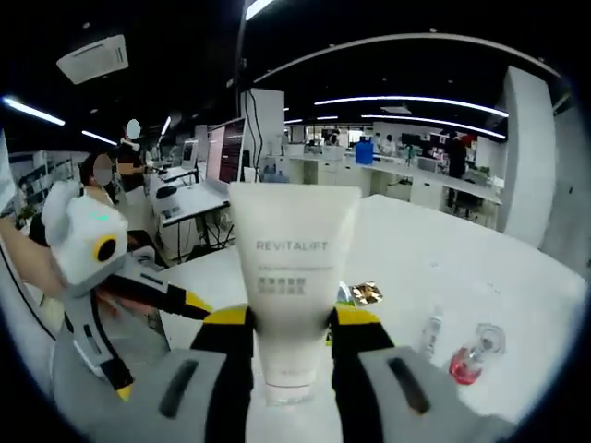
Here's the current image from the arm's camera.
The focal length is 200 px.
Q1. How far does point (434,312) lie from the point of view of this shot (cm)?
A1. Seen from the camera, point (434,312) lies at a depth of 28.3 centimetres.

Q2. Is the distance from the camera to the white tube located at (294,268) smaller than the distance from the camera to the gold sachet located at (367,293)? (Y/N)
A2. Y.

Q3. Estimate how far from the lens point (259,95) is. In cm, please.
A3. Point (259,95) has a depth from the camera of 387.1 centimetres.

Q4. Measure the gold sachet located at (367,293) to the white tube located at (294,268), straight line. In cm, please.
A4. The estimated distance from the white tube located at (294,268) to the gold sachet located at (367,293) is 33.9 centimetres.

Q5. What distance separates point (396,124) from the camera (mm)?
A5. Point (396,124) appears at a camera distance of 4466 millimetres.

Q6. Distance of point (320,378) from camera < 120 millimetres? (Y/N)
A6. N.

